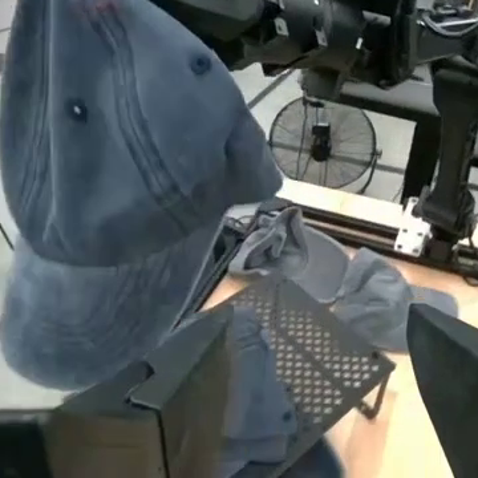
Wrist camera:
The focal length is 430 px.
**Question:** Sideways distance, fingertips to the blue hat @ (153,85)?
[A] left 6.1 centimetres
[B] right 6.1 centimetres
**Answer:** A

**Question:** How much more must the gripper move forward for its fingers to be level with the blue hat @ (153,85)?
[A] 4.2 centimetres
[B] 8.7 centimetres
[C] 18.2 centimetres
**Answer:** B

